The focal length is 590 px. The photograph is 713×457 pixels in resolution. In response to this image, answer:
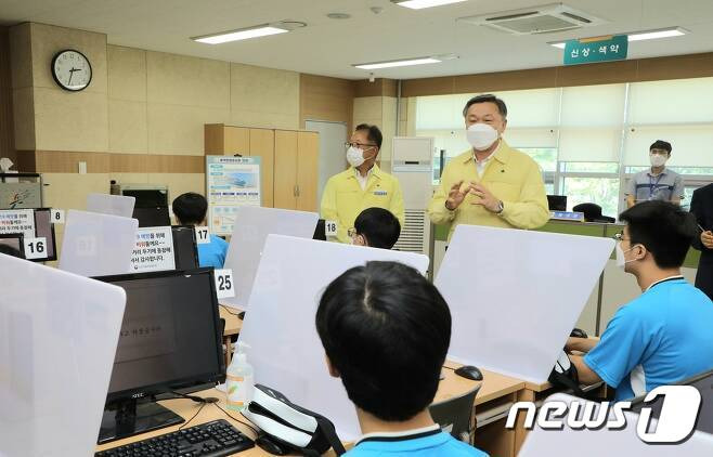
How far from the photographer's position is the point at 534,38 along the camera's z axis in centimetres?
638

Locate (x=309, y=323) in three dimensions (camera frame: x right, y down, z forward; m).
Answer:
(-0.14, 0.28, 1.76)

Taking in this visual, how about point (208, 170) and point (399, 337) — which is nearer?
point (399, 337)

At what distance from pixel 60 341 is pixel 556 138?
327 inches

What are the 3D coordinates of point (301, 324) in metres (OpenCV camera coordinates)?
(-0.16, 0.29, 1.79)

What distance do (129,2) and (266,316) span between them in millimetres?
4301

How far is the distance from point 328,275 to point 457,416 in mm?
555

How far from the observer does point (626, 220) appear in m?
2.08

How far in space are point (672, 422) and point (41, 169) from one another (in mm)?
6652

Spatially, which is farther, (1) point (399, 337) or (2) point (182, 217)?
(2) point (182, 217)

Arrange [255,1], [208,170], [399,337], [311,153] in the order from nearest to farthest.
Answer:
[399,337], [255,1], [208,170], [311,153]

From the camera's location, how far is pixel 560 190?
28.2 ft

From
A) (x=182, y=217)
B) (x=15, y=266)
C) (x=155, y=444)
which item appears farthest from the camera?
(x=182, y=217)

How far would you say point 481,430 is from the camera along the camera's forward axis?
2109 millimetres

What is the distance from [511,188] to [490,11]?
2815mm

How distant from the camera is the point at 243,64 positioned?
861cm

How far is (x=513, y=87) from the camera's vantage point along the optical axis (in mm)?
8750

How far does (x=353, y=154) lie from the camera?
389cm

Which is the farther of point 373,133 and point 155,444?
point 373,133

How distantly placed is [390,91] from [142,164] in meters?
4.30

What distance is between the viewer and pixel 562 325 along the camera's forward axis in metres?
2.07

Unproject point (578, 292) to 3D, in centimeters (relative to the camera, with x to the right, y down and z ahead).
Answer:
(77, 22, 205)

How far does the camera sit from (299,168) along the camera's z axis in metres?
8.88
